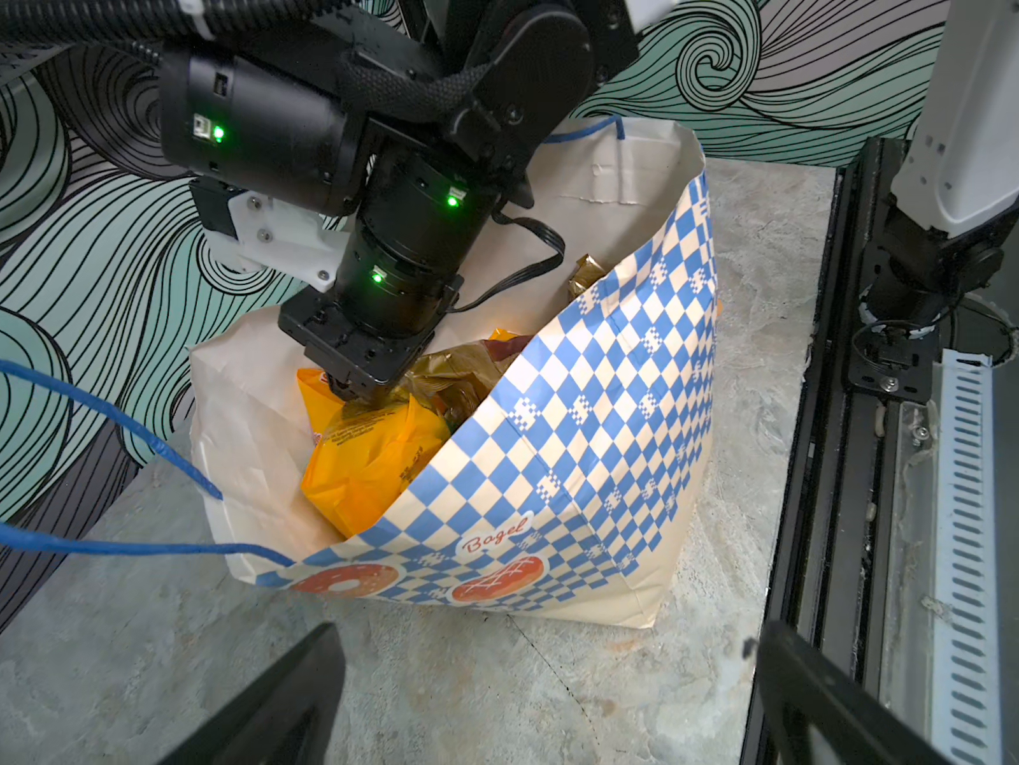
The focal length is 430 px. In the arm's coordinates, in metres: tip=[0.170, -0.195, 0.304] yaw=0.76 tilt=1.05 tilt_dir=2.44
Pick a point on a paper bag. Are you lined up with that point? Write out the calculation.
Paper bag: pixel (574, 429)
Where the gripper would land, going straight down: (614, 677)
Error right in the picture ≈ 0.002 m
Error up in the picture ≈ 0.084 m
Picture right, in the arm's axes = (cos(yaw), sin(yaw)) = (cos(0.76), sin(0.76)) = (0.725, 0.689)
Picture up, in the arm's axes = (-sin(yaw), cos(yaw)) = (-0.689, 0.725)
Move = error right × picture right + error up × picture up = 0.002 × (0.725, 0.689) + 0.084 × (-0.689, 0.725) = (-0.056, 0.062) m
Goal = tip + move = (0.170, -0.195) + (-0.056, 0.062) = (0.114, -0.133) m
Distance to move = √((-0.056)² + 0.062²) = 0.084 m
Lined up (within 0.02 m)? 0.084 ≥ 0.02, so no
